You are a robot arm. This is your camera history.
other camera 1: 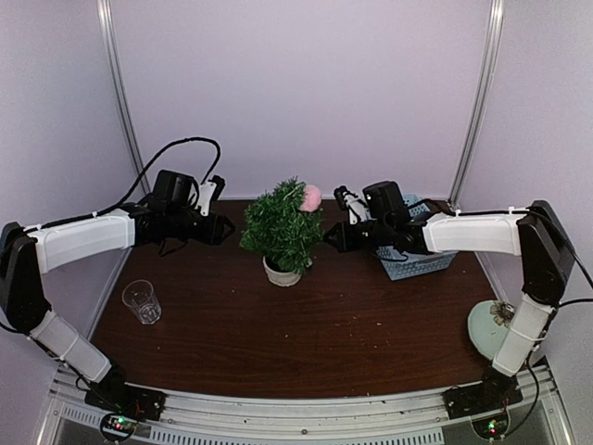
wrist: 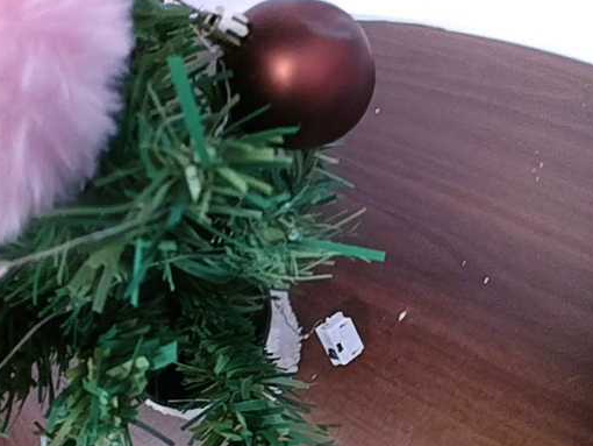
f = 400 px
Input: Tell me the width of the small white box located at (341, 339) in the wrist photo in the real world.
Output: 23mm
